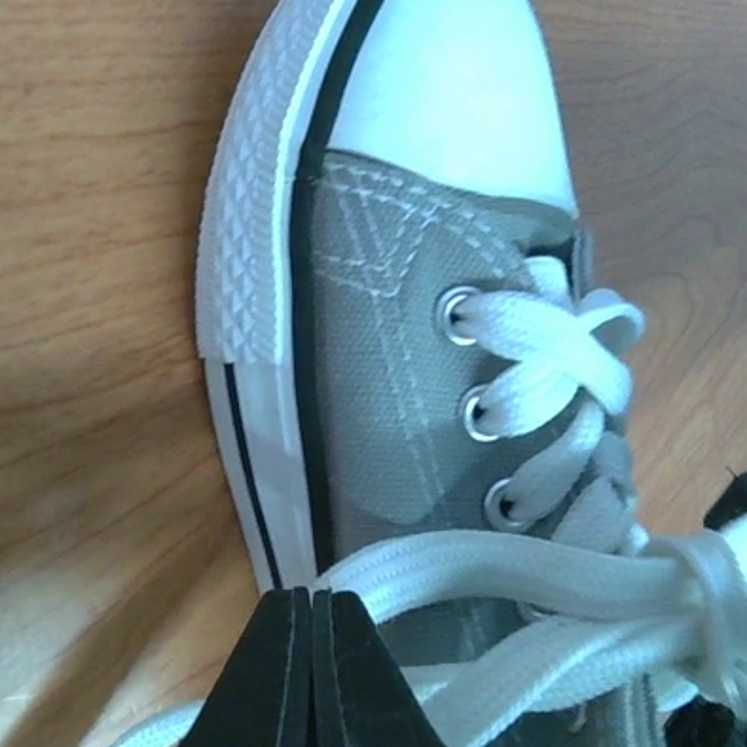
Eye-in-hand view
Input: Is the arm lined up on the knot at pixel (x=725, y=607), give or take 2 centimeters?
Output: No.
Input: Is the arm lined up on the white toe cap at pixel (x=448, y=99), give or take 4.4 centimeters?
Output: No.
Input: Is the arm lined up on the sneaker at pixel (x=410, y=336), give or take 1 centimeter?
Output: No.
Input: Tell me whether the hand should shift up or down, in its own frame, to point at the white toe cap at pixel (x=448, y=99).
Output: Up.
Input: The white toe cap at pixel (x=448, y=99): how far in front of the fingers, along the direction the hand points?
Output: Approximately 6 centimeters.
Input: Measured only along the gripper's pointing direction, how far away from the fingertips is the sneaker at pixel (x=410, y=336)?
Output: Approximately 3 centimeters.
